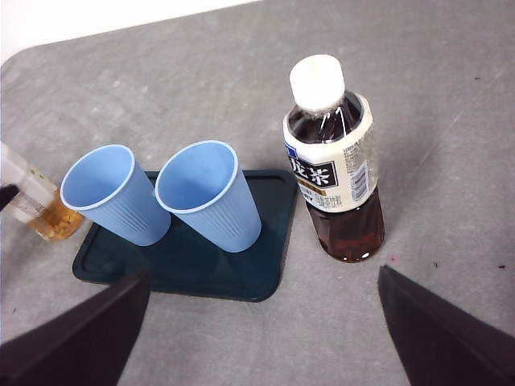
Q: If the camera turned away from the blue cup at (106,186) by mistake, from which edge of the view would the blue cup leave, left or right?
A: left
Q: Would the blue cup lead if the blue cup and the bottle at (327,133) got reeled in toward the camera together?
A: no
Q: After rotating the image 180 degrees, is the blue cup on the left or right of the bottle at (327,133)?
A: right
Q: If the lens is focused on the bottle at (327,133), should I tell the photographer to turn the focus farther or nearer to sharpen the blue cup?
A: farther
